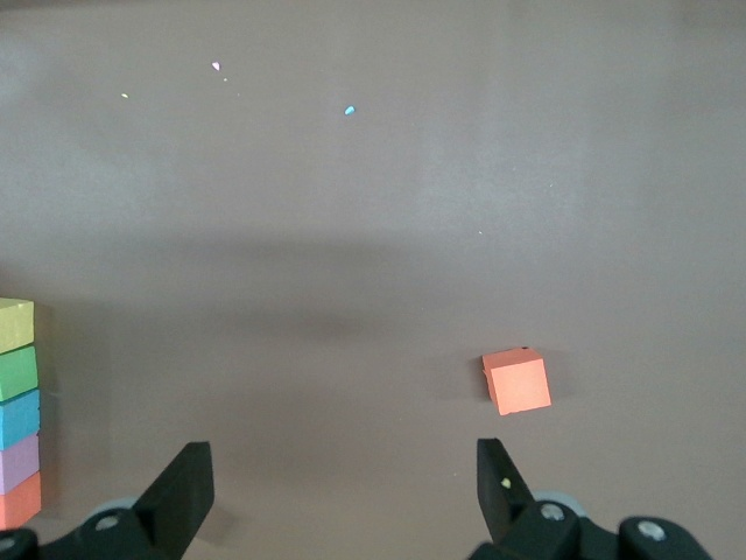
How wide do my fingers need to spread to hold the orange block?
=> 69 mm.
